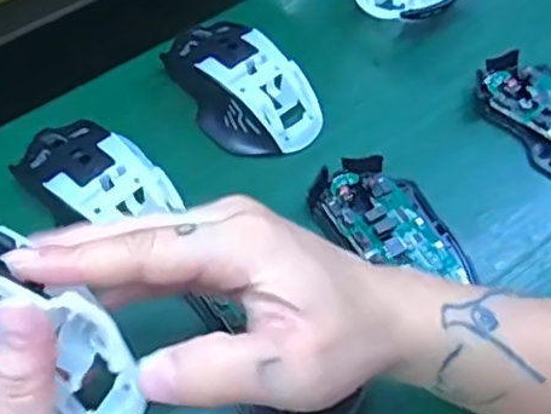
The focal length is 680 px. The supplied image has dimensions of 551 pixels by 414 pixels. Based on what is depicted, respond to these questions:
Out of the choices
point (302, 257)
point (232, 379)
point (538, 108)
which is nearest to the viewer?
point (232, 379)

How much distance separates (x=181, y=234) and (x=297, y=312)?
4.9 cm

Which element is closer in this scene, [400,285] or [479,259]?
[400,285]

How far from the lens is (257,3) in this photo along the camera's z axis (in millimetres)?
530

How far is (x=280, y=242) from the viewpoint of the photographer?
0.248 meters

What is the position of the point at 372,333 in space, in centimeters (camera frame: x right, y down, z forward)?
(3.4, 4.6, 25.4)

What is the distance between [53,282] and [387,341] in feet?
0.401

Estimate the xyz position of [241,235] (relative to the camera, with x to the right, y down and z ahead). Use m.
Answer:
(-0.013, 0.010, 0.244)

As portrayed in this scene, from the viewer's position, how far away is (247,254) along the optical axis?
242 mm

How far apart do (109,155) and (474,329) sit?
0.216 metres

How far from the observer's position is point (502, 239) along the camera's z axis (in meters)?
0.413

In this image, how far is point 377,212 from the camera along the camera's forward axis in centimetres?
40.3

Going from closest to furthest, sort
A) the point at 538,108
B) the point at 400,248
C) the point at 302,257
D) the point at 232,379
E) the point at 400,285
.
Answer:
1. the point at 232,379
2. the point at 302,257
3. the point at 400,285
4. the point at 400,248
5. the point at 538,108

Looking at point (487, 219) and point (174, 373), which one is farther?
point (487, 219)

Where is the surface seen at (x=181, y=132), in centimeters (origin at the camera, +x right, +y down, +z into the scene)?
(-6.2, -4.9, 43.8)

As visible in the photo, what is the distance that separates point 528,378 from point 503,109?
221 mm

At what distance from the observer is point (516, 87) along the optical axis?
45.0 centimetres

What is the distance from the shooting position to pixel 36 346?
0.217 m

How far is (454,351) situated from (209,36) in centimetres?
26.7

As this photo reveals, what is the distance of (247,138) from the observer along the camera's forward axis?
426mm

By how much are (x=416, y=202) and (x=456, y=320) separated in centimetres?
14.8

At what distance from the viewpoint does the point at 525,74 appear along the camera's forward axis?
0.461m

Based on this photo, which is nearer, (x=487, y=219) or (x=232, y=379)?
(x=232, y=379)
